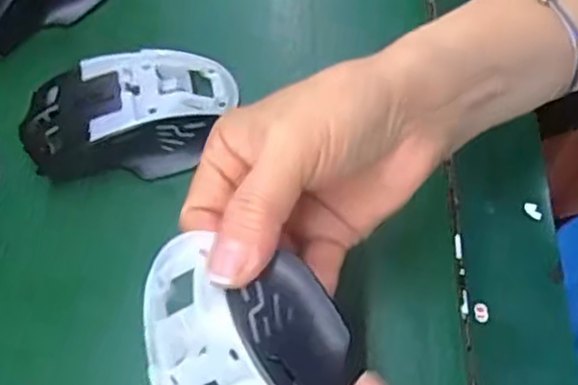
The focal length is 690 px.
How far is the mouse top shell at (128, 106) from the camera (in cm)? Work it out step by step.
Edge pixels: (29, 104), (238, 104)
Actual span ≈ 11.5 cm
Apparent span = 238 - 29 = 209 px
Distance from the camera = focal length × actual span / apparent span = 690 × 11.5 / 209 = 38.0 cm
